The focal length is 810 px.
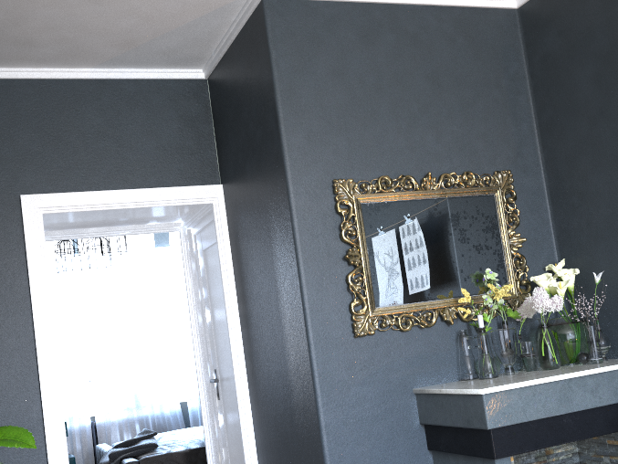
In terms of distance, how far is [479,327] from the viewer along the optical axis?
3912 mm

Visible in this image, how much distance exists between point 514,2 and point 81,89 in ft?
8.22

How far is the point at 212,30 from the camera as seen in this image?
175 inches

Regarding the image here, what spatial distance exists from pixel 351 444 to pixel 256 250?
1.21m

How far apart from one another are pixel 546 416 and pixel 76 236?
3.40 meters

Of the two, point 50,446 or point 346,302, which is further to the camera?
point 50,446

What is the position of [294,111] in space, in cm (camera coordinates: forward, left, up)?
(395, 7, 58)

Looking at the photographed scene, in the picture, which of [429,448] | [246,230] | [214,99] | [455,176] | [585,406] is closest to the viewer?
[585,406]

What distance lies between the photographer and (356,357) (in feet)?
12.6

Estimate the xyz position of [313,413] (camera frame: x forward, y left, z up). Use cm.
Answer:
(378, -2, -85)

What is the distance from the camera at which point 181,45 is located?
4.60 metres

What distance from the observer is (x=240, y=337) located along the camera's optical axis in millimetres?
4790

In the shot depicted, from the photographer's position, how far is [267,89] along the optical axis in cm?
404

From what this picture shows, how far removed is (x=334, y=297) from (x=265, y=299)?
59 cm

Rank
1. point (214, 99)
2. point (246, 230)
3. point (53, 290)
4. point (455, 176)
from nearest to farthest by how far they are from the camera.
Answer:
1. point (455, 176)
2. point (246, 230)
3. point (214, 99)
4. point (53, 290)

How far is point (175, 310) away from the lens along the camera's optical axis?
9732mm

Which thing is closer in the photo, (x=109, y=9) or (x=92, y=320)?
(x=109, y=9)

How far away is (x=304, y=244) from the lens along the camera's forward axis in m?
3.85

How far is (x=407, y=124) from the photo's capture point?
416 cm

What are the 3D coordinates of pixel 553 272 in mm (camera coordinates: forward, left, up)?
(4328, -1324, -220)

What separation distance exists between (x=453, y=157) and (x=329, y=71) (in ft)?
2.57

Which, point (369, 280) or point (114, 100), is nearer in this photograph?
point (369, 280)

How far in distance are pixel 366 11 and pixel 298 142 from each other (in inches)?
32.5
